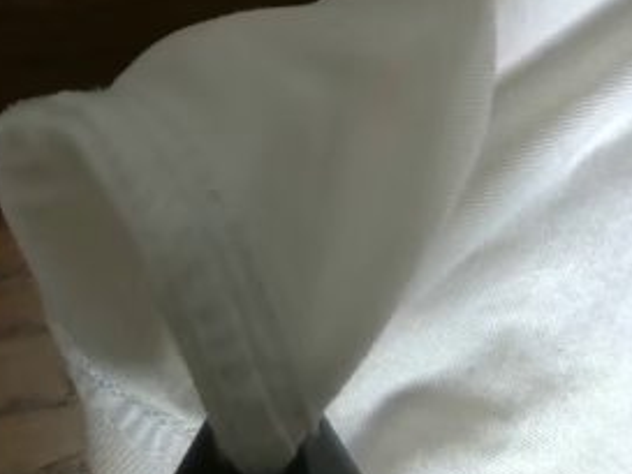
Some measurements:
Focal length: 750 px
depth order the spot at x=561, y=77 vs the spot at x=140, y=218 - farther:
spot at x=561, y=77
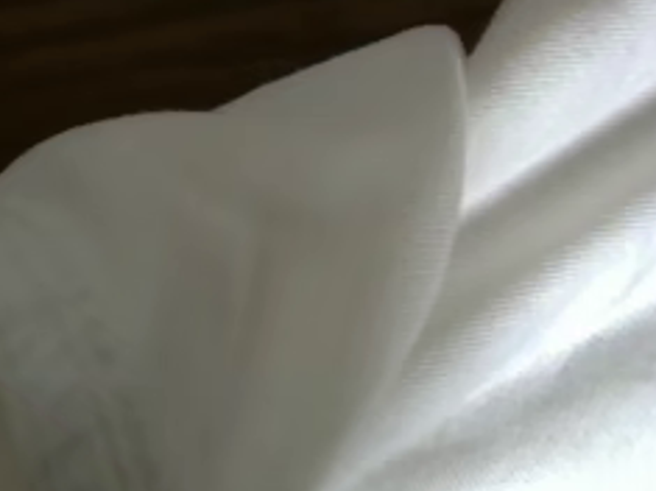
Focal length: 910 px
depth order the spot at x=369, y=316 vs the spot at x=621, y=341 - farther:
spot at x=621, y=341
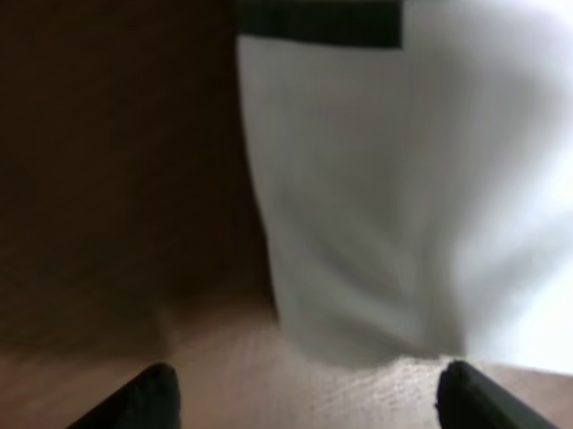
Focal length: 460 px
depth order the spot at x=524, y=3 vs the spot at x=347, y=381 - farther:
spot at x=347, y=381
